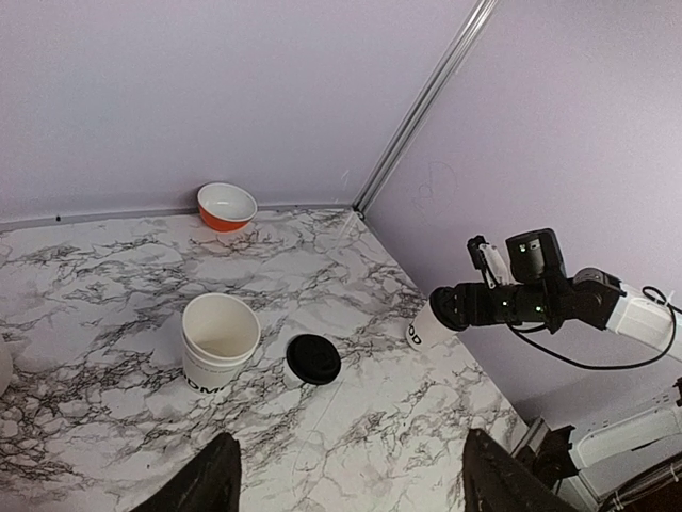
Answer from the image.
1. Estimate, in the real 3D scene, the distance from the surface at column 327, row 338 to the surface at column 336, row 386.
8.0 cm.
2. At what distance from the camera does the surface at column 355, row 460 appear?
45.5 cm.
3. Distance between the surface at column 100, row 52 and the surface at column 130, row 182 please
24.7 cm.
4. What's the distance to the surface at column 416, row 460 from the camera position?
49.4 cm.
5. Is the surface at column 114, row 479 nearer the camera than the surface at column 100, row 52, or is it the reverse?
The surface at column 114, row 479.
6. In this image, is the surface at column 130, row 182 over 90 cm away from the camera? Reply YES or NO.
NO.
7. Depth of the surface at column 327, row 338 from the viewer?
57.3 cm.
